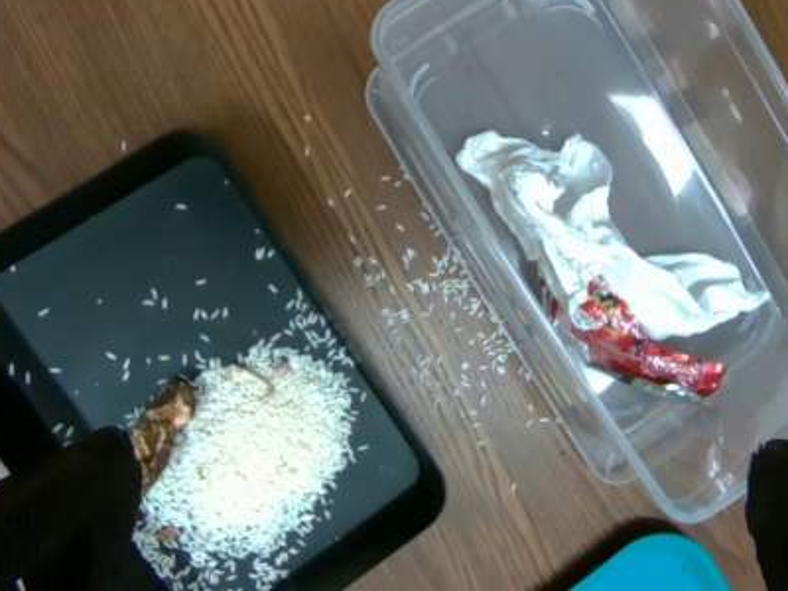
The black tray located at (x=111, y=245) — left of the gripper or not? Write 1 for yes and 0 for no. 1
Along the approach axis only, how far from the fingertips to the black tray? 26.6 cm
